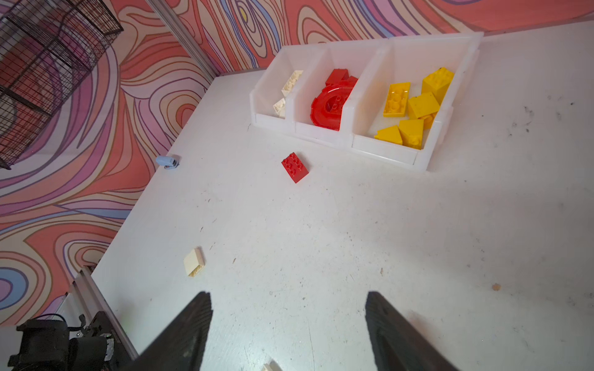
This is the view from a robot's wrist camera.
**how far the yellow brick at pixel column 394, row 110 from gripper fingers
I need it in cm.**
The fingertips are 35.0 cm from the yellow brick at pixel column 394, row 110.

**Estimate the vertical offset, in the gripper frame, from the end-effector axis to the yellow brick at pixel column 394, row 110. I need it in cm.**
In gripper coordinates, the vertical correction needed to align with the yellow brick at pixel column 394, row 110 is 3.8 cm up.

